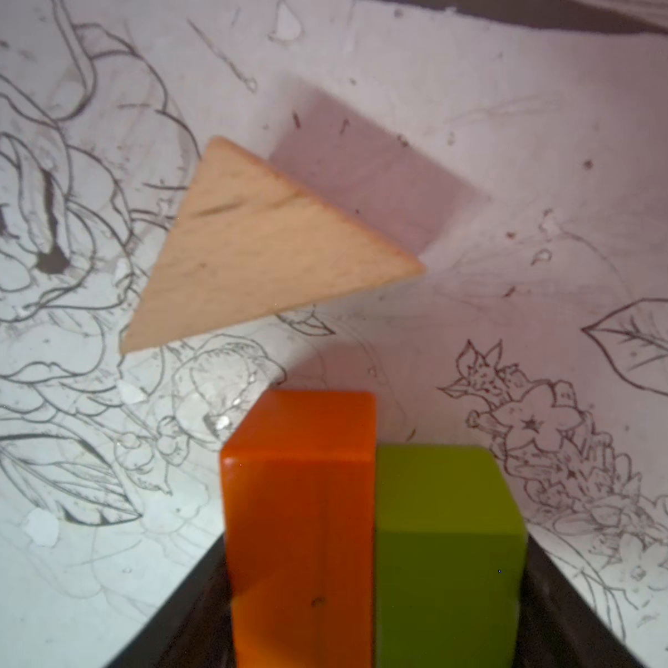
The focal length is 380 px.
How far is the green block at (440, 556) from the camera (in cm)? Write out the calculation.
True size ≈ 2.9 cm
Edges: (376, 556), (525, 556)
Size in the image = 525 - 376 = 149 px
Distance = focal length × true size / size in the image = 380 × 2.9 / 149 = 7.4 cm
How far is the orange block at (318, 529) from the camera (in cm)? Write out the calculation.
True size ≈ 2.8 cm
Edges: (226, 529), (373, 529)
Size in the image = 373 - 226 = 147 px
Distance = focal length × true size / size in the image = 380 × 2.8 / 147 = 7.2 cm
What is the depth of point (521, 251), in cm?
9.0
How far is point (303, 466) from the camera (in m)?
0.07
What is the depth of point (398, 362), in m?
0.10
